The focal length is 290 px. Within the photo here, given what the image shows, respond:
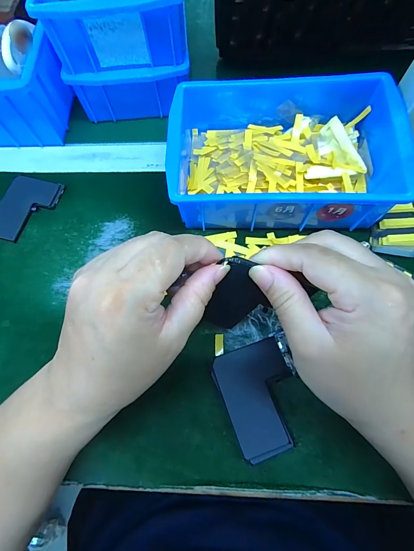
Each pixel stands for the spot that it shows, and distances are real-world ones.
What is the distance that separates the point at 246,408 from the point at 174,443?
0.06 m

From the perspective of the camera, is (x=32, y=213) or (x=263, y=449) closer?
(x=263, y=449)

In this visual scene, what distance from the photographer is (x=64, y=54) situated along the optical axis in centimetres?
27.8

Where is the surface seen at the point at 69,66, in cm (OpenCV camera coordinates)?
(-13.7, -20.9, 28.8)

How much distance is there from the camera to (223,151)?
0.984 ft

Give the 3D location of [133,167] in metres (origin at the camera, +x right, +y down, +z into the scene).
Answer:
(-0.083, -0.122, 0.329)

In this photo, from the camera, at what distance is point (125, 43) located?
10.77 inches

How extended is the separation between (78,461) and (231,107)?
1.173ft

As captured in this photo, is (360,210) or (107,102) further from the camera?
(107,102)

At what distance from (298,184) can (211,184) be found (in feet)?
0.27

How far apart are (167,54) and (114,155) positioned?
0.375ft

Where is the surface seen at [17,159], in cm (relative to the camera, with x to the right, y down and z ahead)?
(-22.5, -13.7, 34.0)

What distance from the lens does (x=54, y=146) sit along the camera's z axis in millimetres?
341

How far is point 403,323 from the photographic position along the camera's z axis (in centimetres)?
13.6

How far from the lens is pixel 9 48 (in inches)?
11.67

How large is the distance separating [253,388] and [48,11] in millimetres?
355

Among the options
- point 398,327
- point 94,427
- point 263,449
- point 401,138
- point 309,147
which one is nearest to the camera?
point 398,327

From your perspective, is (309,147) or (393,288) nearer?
(393,288)

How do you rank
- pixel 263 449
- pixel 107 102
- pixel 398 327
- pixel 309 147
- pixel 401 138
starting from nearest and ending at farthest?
pixel 398 327
pixel 263 449
pixel 401 138
pixel 309 147
pixel 107 102

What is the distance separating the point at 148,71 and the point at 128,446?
34.9cm

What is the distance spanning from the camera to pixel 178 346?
0.16m

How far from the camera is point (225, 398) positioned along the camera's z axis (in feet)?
0.76

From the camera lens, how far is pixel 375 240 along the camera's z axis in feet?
0.94
